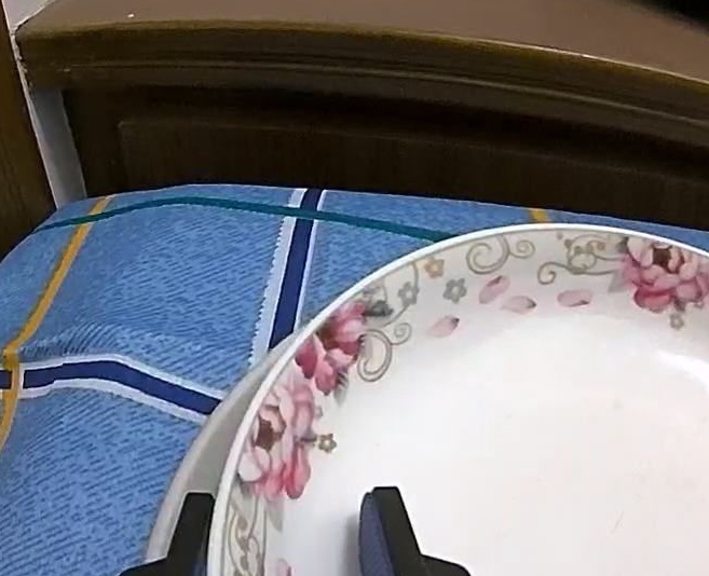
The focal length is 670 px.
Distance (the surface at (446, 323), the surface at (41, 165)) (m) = 0.195
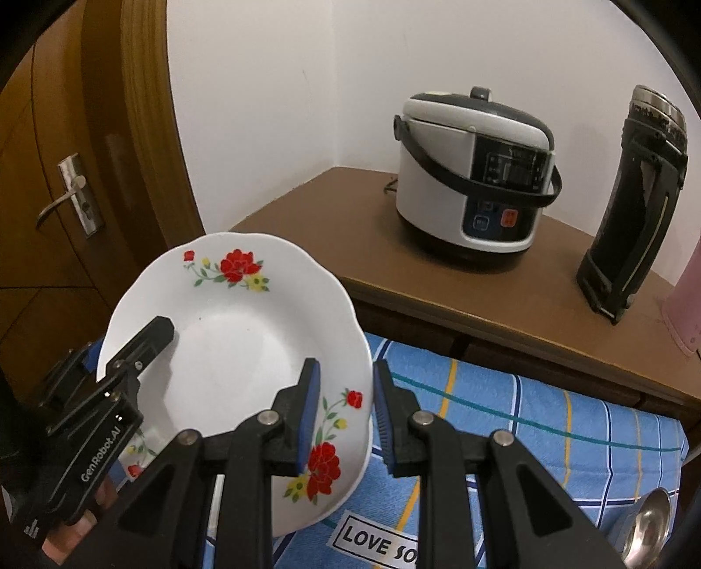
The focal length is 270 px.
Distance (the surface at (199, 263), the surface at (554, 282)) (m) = 0.423
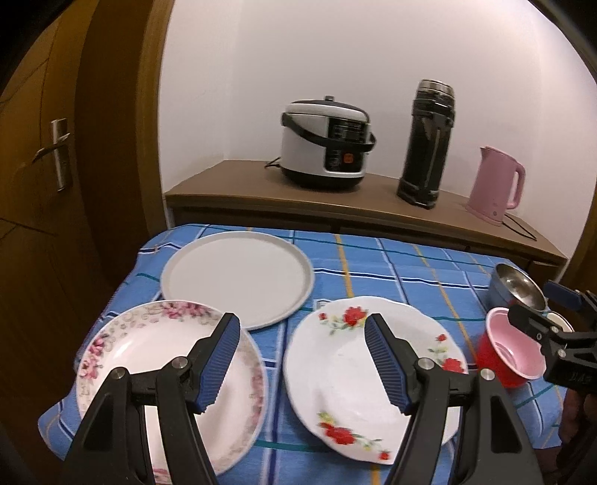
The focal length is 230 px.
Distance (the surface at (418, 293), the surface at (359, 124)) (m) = 0.365
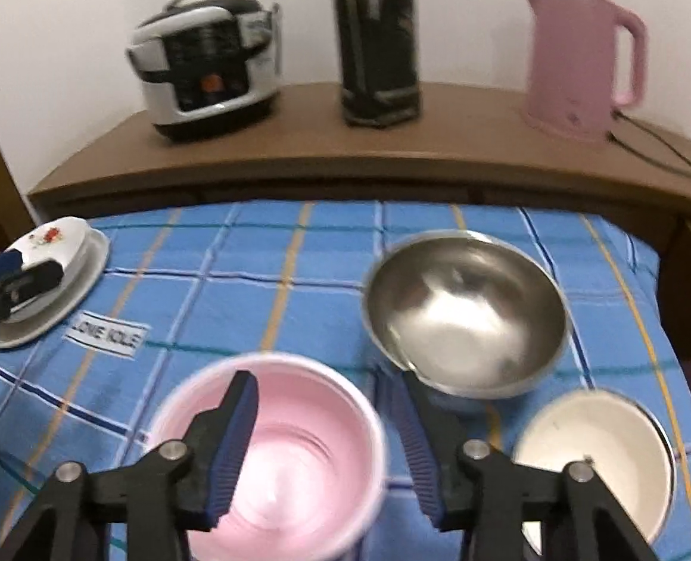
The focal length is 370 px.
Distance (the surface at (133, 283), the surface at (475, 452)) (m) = 0.342
